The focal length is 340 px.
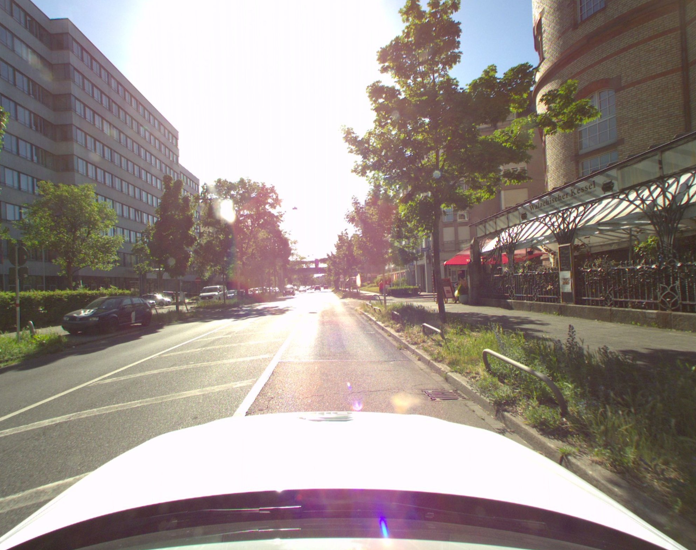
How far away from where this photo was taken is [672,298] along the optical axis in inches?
295

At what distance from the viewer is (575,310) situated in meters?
9.94

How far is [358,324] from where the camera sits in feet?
42.3

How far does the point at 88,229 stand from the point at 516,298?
29.3m

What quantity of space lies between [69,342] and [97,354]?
296cm

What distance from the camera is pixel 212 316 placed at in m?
20.2

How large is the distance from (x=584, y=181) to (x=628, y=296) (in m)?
3.09

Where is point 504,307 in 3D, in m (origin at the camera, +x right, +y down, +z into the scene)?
(5.84, 1.24, 13.35)

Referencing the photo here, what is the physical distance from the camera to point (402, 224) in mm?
16276

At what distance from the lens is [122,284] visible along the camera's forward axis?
4861 cm

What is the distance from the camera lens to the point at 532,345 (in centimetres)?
562

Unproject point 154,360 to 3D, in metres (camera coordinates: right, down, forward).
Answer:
(-4.41, 1.90, 7.30)

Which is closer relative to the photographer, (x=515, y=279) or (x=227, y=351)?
(x=227, y=351)

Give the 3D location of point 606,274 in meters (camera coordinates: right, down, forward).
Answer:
(6.39, 0.00, 9.05)

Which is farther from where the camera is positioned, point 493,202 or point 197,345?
point 493,202

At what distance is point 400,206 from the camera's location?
9299 millimetres

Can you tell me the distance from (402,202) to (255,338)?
564cm

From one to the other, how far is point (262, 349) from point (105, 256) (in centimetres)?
2911

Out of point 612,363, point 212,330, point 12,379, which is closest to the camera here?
point 612,363

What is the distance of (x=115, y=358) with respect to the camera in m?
8.00

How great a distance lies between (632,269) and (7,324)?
2119 cm

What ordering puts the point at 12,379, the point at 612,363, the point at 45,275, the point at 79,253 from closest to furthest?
the point at 612,363 < the point at 12,379 < the point at 79,253 < the point at 45,275

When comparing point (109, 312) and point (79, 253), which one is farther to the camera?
point (79, 253)
